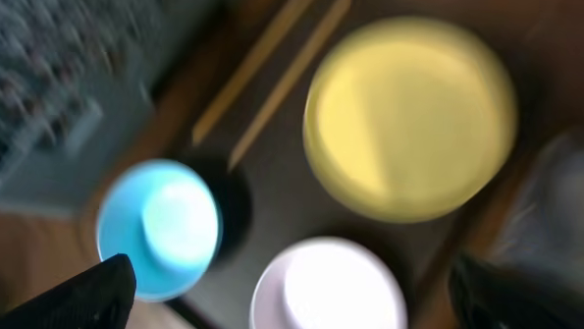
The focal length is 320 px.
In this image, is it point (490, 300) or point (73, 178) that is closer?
point (490, 300)

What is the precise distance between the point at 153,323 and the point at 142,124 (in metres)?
0.215

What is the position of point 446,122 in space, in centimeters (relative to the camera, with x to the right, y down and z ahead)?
(15.0, -4.1, 31.3)

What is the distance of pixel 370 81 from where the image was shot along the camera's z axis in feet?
1.094

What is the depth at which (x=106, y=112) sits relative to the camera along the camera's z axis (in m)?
0.314

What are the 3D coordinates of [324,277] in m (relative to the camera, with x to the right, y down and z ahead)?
(0.029, 0.101, 0.286)

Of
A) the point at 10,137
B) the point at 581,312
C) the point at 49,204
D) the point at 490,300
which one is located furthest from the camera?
the point at 10,137

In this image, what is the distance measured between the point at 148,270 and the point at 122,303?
247 mm

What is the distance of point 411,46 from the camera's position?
1.069ft

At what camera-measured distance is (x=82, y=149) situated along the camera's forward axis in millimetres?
314

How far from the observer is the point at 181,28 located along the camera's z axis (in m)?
0.339

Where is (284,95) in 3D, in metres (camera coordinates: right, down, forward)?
(-0.008, -0.074, 0.343)

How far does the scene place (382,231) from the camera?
0.995 feet

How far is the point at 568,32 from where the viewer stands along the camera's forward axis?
1.045 ft

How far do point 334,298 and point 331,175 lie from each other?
0.114 metres

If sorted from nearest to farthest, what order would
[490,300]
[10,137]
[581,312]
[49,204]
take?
1. [490,300]
2. [581,312]
3. [49,204]
4. [10,137]

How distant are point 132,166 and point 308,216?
0.674ft

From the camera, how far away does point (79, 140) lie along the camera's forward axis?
30.6 centimetres

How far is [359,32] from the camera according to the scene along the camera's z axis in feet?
1.132

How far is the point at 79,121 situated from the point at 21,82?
164 millimetres

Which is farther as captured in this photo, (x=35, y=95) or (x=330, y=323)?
(x=35, y=95)

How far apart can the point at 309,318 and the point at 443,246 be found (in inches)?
5.48

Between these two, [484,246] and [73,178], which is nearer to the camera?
[484,246]
